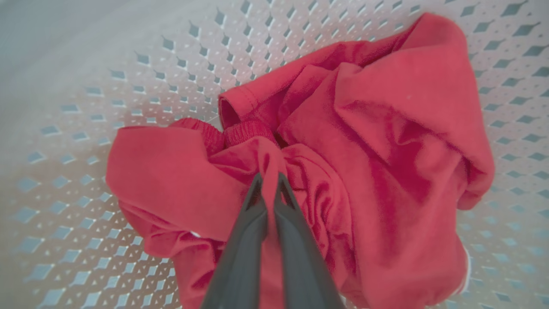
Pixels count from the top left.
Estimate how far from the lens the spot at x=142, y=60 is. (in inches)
roughly 3.8 inches

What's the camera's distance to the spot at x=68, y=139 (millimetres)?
roughly 108 millimetres

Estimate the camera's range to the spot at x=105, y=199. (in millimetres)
roughly 146 millimetres

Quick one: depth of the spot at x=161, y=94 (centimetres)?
roughly 12.3 centimetres

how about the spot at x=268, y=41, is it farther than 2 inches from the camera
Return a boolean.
true

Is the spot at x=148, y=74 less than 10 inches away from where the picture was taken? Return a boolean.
true

